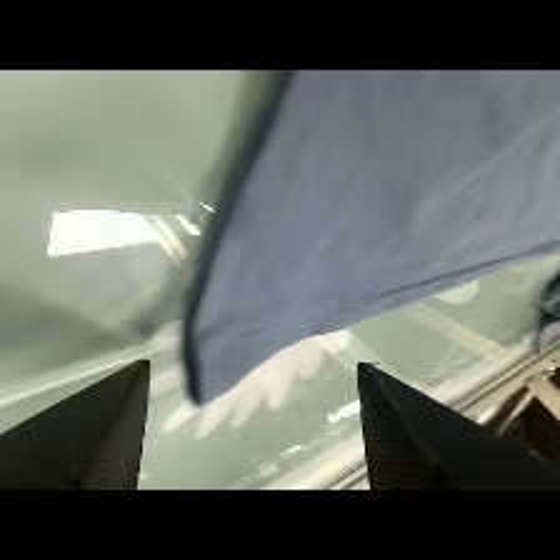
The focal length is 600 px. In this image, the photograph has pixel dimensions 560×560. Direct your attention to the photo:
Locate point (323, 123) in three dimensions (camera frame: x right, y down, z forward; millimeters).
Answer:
(18, -48, 172)

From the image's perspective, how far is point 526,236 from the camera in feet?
1.104

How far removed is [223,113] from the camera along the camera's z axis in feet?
0.481

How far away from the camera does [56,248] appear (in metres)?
0.138

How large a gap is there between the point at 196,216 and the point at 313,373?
128 millimetres

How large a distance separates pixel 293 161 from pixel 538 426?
53.4 cm

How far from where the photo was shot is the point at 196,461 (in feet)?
0.805

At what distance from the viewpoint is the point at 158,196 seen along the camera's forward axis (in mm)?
149

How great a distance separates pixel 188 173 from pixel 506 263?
0.245 m

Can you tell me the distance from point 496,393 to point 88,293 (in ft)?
1.485

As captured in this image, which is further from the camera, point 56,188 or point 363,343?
point 363,343

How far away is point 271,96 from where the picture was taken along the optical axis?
0.153 m

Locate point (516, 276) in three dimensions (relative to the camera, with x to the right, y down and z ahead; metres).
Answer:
(0.160, -0.008, 0.378)

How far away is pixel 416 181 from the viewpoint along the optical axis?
225 millimetres

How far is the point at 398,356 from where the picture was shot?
325 millimetres

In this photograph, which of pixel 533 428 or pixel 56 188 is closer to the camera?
pixel 56 188

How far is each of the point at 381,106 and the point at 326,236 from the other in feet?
0.152

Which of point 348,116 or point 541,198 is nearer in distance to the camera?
point 348,116

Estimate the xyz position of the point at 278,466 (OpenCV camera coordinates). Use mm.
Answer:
(9, 91, 308)

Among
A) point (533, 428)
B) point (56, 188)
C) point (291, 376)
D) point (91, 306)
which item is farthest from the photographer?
point (533, 428)

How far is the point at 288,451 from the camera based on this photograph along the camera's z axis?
305 mm

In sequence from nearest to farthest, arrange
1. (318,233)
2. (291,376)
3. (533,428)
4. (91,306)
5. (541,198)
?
(91,306) → (318,233) → (291,376) → (541,198) → (533,428)

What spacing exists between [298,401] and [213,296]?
107 millimetres
